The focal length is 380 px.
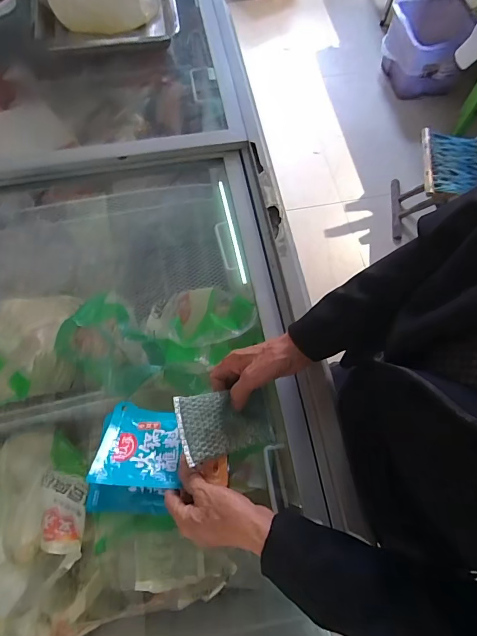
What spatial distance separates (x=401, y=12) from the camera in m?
1.867

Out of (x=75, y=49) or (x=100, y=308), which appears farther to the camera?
(x=75, y=49)

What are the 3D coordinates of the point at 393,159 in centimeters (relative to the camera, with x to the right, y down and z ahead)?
(83.9, -85.6, 200.5)

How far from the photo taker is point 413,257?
402mm

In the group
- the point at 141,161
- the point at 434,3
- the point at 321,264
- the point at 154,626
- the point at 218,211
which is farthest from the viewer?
the point at 434,3

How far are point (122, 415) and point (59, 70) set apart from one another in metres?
1.036

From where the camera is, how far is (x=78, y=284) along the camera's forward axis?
82.3cm

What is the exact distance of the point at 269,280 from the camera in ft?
2.044

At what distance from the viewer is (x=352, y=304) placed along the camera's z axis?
1.456 ft

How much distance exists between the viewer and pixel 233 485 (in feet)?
1.762

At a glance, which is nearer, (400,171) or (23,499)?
(23,499)

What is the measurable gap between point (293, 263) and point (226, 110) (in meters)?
0.364

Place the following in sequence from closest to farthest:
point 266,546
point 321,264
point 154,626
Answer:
point 266,546 → point 154,626 → point 321,264

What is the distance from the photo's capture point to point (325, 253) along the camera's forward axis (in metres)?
1.679

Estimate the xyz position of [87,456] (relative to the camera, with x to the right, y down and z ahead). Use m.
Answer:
(-0.267, 0.244, 0.671)

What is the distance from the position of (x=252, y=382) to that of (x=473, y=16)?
2.603 metres

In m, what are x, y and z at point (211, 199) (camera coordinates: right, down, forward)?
(-0.059, -0.269, 0.857)

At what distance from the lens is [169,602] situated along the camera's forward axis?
550 mm

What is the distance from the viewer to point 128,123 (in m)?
0.893

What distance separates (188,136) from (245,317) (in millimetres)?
370

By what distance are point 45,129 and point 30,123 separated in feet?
0.102

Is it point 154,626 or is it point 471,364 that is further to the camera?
point 154,626

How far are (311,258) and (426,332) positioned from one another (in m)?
1.443
